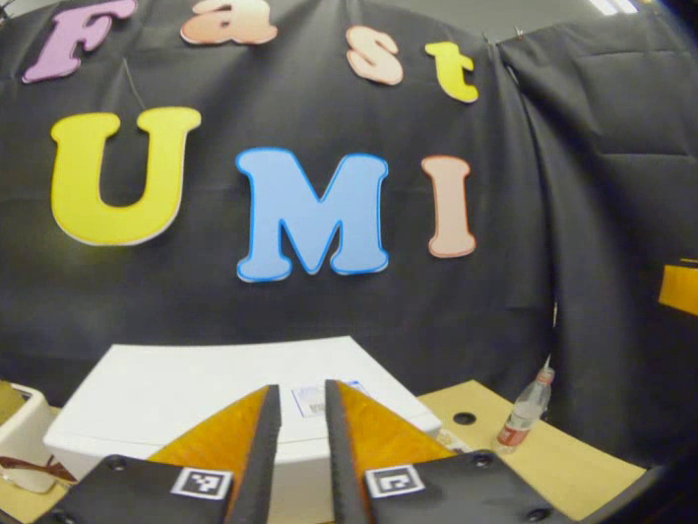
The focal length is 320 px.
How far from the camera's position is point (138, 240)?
51.3 cm

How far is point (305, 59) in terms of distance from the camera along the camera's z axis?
2.092 ft

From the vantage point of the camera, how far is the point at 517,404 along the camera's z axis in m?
0.477

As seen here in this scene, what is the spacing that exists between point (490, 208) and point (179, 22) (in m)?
1.075

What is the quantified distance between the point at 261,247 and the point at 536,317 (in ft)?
2.929

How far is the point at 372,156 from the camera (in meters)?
0.722

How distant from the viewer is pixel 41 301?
0.411 metres

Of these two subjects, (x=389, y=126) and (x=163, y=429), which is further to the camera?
(x=389, y=126)

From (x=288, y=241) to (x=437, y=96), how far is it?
26.74 inches

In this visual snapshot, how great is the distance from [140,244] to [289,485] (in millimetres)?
541

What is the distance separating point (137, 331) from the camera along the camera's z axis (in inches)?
20.41

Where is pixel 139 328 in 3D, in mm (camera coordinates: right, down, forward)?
(-416, 162, 521)

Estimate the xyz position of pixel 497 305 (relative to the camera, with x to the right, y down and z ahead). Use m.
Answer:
(0.474, 0.159, 0.912)

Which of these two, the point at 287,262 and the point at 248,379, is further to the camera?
the point at 287,262

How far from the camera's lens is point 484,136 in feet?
2.894

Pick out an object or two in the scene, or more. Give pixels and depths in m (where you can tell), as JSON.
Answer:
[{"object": "counter", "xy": [576, 467]}, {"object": "small white container", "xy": [5, 437]}, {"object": "clear bottle", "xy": [523, 398]}, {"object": "white microwave oven", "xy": [182, 393], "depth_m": 0.316}]

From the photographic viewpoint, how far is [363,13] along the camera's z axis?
0.705 metres

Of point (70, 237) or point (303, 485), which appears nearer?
point (303, 485)
